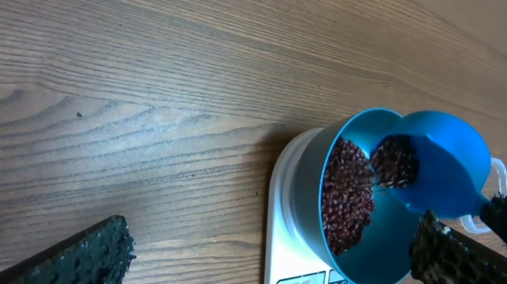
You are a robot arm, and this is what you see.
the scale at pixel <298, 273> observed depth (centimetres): 31.5
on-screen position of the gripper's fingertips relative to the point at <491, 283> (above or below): above
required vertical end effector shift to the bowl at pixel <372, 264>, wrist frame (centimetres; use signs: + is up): -19.0
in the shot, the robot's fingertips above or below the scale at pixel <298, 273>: above
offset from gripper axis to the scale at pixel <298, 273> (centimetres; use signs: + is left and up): -2.2, -20.5
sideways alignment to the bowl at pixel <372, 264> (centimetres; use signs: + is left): -9.8
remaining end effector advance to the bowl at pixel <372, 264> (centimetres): 14.3
